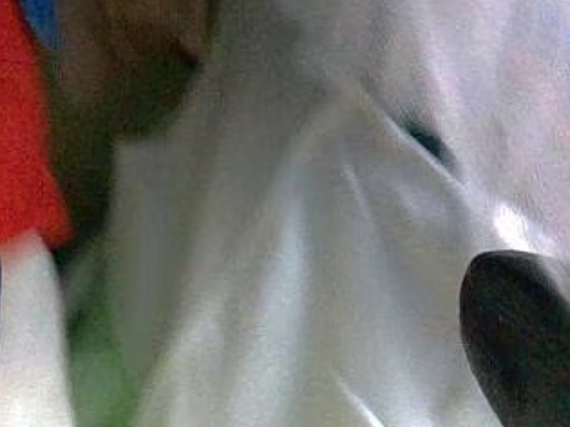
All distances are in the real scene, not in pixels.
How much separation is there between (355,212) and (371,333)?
0.042 meters

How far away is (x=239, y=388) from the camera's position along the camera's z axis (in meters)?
0.313

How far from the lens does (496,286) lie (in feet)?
0.312

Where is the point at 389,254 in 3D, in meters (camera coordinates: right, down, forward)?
(0.034, 0.014, 0.249)

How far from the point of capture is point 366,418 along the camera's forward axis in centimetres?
25.4

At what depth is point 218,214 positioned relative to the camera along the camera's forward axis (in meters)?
0.342

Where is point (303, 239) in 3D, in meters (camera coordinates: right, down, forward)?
(0.006, 0.010, 0.290)

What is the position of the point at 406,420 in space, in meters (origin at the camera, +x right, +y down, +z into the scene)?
(0.038, 0.067, 0.242)

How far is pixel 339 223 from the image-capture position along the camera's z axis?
0.272m

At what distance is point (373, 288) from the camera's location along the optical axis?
257 millimetres

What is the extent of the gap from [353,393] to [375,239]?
2.14 inches

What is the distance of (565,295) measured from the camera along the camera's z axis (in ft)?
0.272

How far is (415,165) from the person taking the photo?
0.237 meters

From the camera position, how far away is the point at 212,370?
0.328 metres
